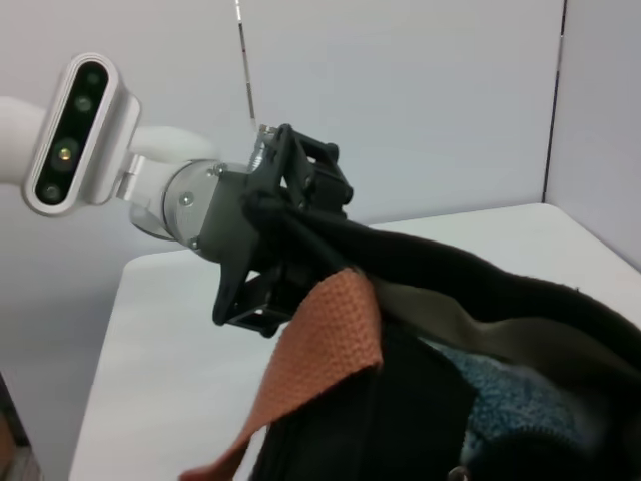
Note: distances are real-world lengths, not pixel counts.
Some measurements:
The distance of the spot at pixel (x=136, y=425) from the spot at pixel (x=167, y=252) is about 33cm.
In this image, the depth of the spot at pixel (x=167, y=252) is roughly 81cm.
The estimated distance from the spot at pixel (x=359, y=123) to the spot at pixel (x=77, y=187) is 51cm.
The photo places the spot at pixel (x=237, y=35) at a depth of 72cm.
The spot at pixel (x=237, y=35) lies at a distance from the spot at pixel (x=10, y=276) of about 43cm.
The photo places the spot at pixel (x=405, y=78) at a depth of 78cm.
